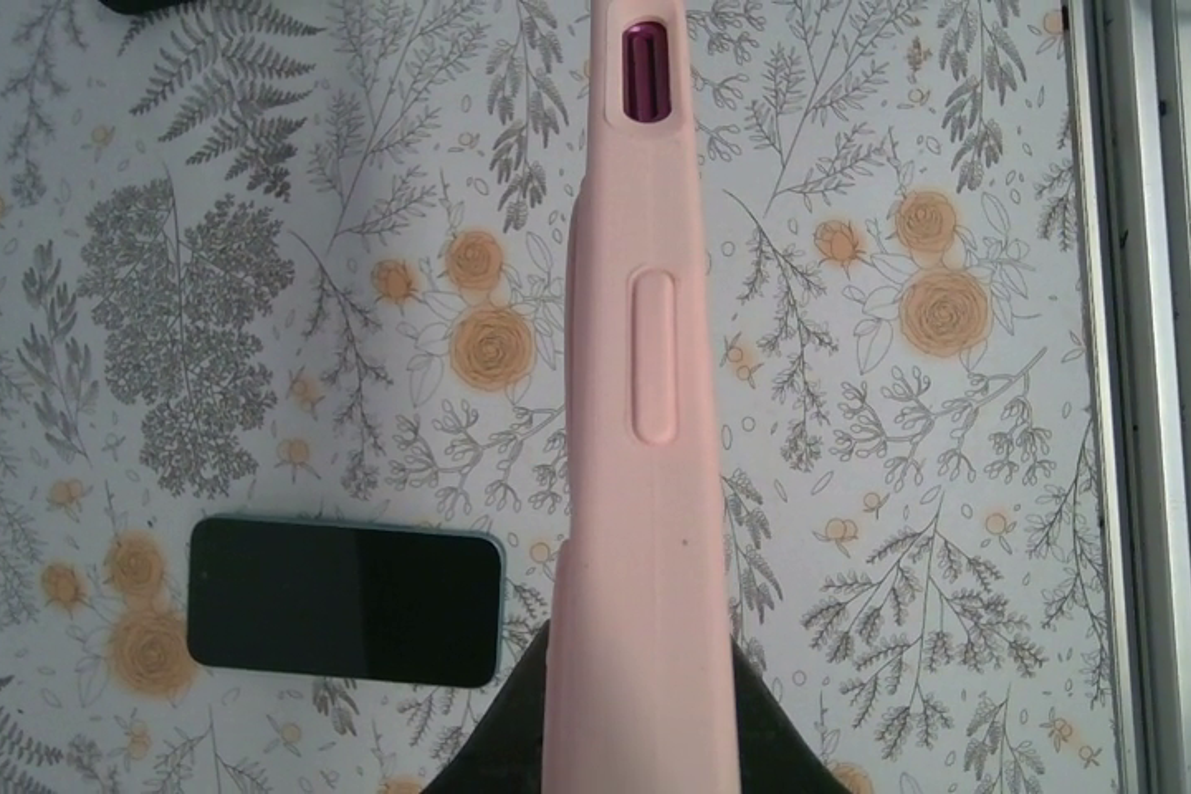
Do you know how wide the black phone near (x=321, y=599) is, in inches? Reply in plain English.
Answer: The black phone near (x=321, y=599) is approximately 2.7 in in width.
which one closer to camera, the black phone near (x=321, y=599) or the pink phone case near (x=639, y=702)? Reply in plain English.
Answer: Of the black phone near (x=321, y=599) and the pink phone case near (x=639, y=702), the one in front from the camera's view is the pink phone case.
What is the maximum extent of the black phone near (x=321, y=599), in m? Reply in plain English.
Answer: The longest measurement of the black phone near (x=321, y=599) is around 0.146 m.
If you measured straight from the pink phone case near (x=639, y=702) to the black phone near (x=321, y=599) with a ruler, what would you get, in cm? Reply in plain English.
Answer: The vector from the pink phone case near (x=639, y=702) to the black phone near (x=321, y=599) has a length of 31.5 cm.
